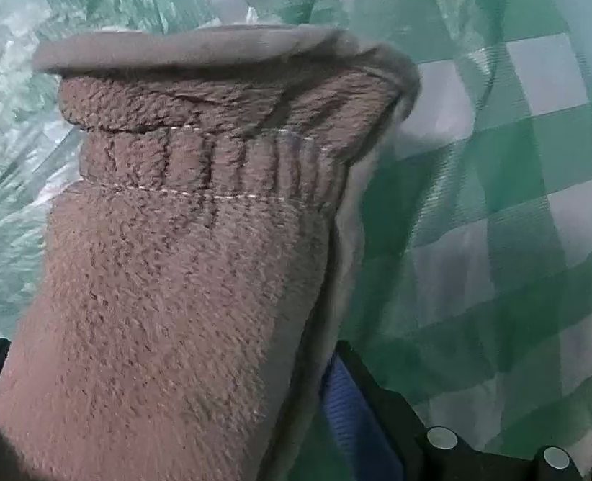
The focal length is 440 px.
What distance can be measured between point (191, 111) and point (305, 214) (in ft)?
0.103

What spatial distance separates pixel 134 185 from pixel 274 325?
40 millimetres

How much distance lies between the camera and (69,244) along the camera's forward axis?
8.0 cm

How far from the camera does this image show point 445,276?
0.488ft

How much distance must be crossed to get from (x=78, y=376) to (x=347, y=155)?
2.88 inches

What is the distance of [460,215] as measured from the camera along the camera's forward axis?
148 mm

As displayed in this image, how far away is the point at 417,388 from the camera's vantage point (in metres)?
0.151

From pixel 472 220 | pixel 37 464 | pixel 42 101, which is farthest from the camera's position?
pixel 472 220

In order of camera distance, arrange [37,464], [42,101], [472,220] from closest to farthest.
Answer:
[37,464] < [42,101] < [472,220]

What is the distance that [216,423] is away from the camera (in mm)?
84

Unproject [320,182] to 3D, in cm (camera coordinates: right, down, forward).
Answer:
(0.5, -1.2, 9.5)

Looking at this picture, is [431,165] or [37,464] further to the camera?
[431,165]

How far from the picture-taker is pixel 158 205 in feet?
0.274

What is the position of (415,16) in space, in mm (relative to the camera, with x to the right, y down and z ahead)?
(47, -76, 140)

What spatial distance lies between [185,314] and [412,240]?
0.088 meters

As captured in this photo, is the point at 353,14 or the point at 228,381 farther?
the point at 353,14

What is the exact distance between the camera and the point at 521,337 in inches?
6.15

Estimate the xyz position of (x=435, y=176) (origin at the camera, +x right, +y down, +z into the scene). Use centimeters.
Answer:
(4.8, -2.1, 14.5)

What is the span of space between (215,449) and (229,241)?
4.3 centimetres

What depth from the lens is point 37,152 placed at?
0.126m

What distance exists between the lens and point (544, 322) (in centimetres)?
15.7

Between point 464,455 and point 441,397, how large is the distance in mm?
83
